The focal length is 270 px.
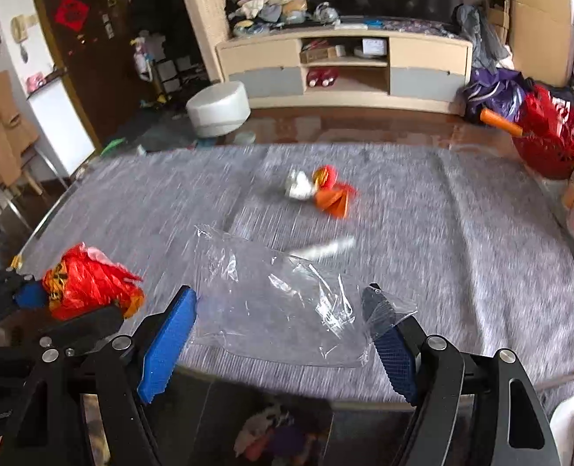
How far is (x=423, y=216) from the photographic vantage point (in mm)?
325

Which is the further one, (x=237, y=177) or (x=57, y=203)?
(x=57, y=203)

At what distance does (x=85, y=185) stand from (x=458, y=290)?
0.788 m

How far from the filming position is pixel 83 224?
43.2 cm

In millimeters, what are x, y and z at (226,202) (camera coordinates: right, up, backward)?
(-92, 46, -400)

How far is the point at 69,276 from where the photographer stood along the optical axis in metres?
0.109

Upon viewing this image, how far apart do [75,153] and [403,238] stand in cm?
198.2

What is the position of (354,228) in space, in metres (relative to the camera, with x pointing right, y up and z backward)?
(0.085, 0.005, -0.331)

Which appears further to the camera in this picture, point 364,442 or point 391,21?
point 391,21

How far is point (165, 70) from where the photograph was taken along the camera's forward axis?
1.763 metres

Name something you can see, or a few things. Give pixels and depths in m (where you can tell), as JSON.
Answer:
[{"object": "wrapper", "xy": [89, 279], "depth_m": 0.113}, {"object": "clear plastic bag", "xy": [260, 305]}]

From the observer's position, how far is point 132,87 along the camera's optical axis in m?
1.950

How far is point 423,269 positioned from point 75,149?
2.024m

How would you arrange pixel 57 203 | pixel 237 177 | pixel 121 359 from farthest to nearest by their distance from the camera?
pixel 57 203 → pixel 237 177 → pixel 121 359

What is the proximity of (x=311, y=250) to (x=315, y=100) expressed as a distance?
4.671ft

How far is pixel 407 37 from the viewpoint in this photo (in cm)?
102.1

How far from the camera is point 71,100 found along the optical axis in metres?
1.211

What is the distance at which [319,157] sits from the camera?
0.443 metres
